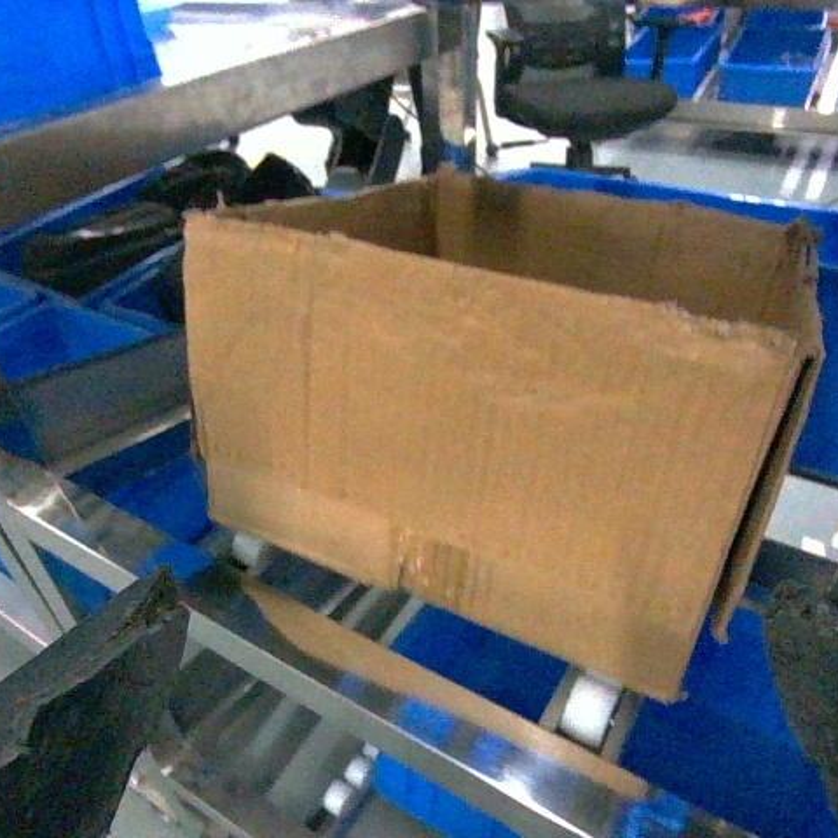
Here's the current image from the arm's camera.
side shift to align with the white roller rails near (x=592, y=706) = right: 8.3 cm
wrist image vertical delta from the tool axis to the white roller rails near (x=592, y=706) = down: 23.2 cm
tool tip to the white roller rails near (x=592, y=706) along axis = 16.5 cm
